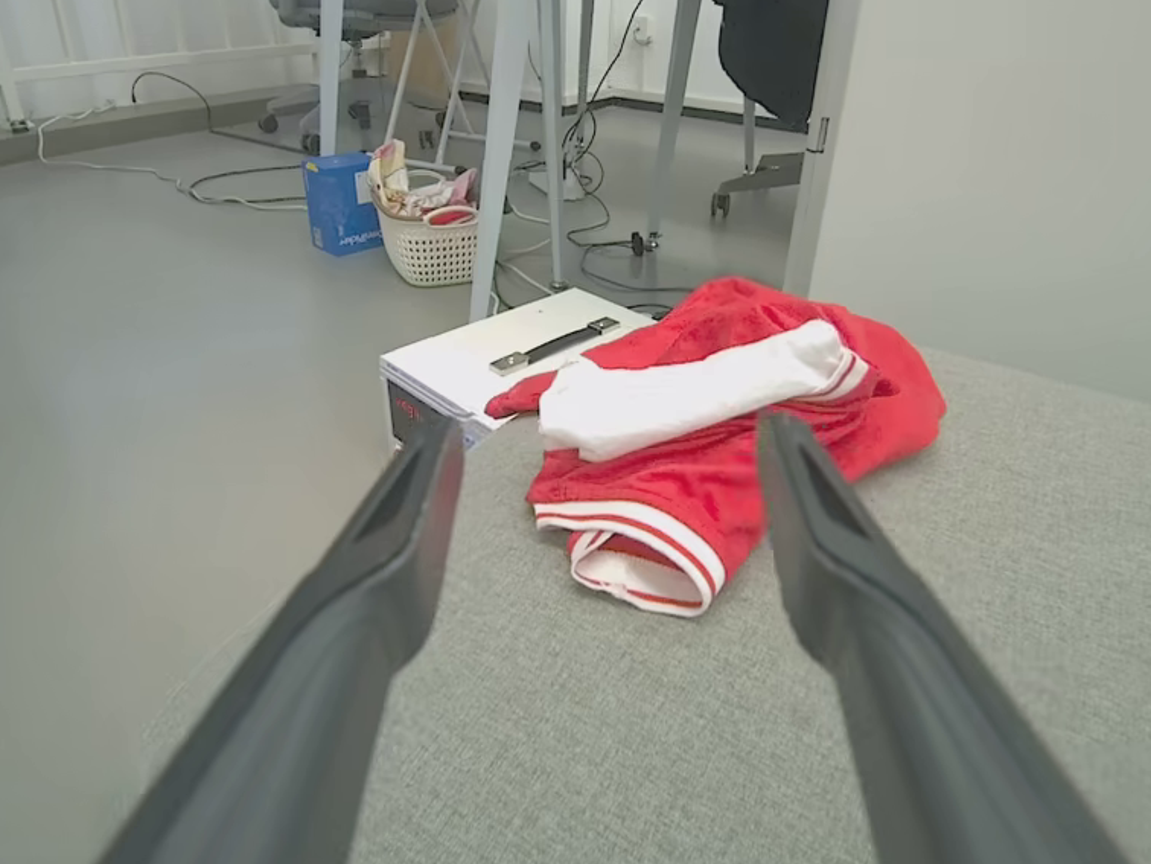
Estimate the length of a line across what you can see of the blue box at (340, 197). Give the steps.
Real span ≈ 21.1 cm
Endpoints: (334, 155), (348, 253)
Span in the image = √((348 - 334)² + (253 - 155)²) = 99 px
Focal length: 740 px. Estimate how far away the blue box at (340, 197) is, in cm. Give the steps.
Distance from the camera = focal length · real span / span in the image = 740 · 21.1 / 99 = 157.7 cm
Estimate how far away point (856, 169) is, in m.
0.718
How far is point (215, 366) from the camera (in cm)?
126.2
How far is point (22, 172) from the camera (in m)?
2.447
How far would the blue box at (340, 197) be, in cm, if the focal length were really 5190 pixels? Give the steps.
Distance from the camera = focal length · real span / span in the image = 5190 · 21.1 / 99 = 1106.2 cm
